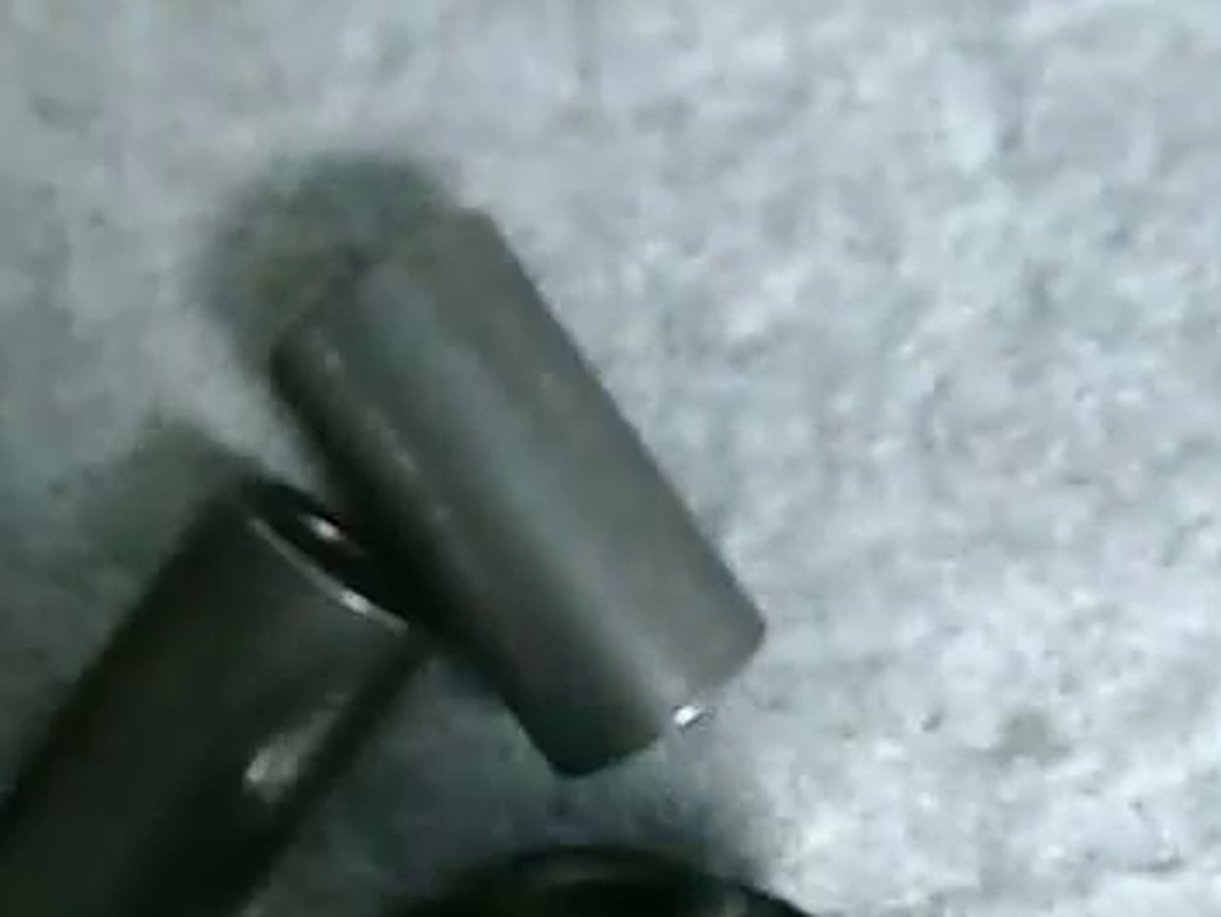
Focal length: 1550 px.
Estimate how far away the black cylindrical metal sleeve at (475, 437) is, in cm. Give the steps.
Real span: about 3.1 cm
Edge pixels: (362, 270), (672, 728)
Apparent span = sqrt((672 - 362)^2 + (728 - 270)^2) = 553 px
Distance from the camera = focal length * real span / apparent span = 1550 * 3.1 / 553 = 8.7 cm
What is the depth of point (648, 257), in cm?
9.6
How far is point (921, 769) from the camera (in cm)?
10.4
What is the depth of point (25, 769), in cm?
9.4
